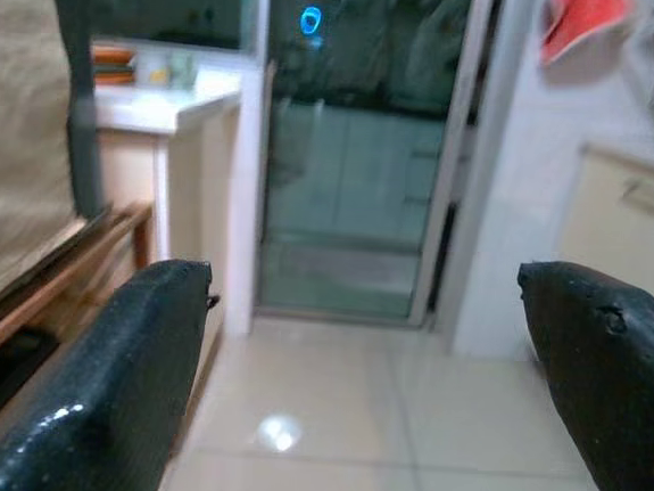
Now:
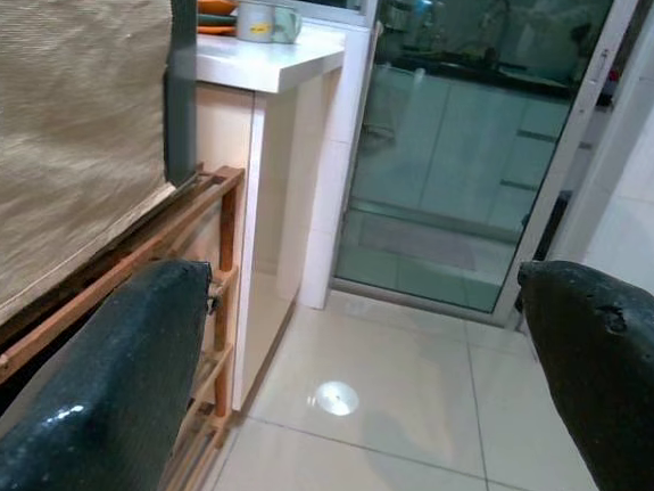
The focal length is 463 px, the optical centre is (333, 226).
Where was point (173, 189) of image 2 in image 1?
[83, 225]
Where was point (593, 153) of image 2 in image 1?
[469, 165]
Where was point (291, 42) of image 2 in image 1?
[189, 87]
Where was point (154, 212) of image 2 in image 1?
[65, 247]
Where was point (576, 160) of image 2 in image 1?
[456, 172]
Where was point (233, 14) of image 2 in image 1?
[130, 64]
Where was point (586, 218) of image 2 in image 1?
[472, 220]
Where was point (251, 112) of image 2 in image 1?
[155, 152]
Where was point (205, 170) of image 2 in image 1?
[114, 207]
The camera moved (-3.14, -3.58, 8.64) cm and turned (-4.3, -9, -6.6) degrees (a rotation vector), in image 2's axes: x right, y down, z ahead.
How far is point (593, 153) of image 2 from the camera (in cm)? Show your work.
Match in image 1: (469, 165)
Lens distortion: small
Corrected for the turn = (469, 165) rotated by (4.3, 9, 6.6) degrees = (564, 146)
Parallax in x = 564 − 593 = -29 px
Pixels from centre = 564 − 333 = 231 px
Depth = (focal length × move right − pixels from centre × move ahead) ÷ parallax = (463 × (-3.14) − 231 × 8.64) ÷ (-29) = (-1453.82 − 1995.84) ÷ (-29) = -3449.66 ÷ (-29) = 119.0 cm
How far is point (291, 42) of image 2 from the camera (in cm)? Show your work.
Match in image 1: (189, 87)
Lens distortion: small
Corrected for the turn = (189, 87) rotated by (4.3, 9, 6.6) degrees = (281, 42)
Parallax in x = 281 − 291 = -10 px
Pixels from centre = 281 − 333 = -52 px
Depth = (focal length × move right − pixels from centre × move ahead) ÷ parallax = (463 × (-3.14) − (-52) × 8.64) ÷ (-10) = (-1453.82 − (-449.28)) ÷ (-10) = -1004.54 ÷ (-10) = 100.5 cm
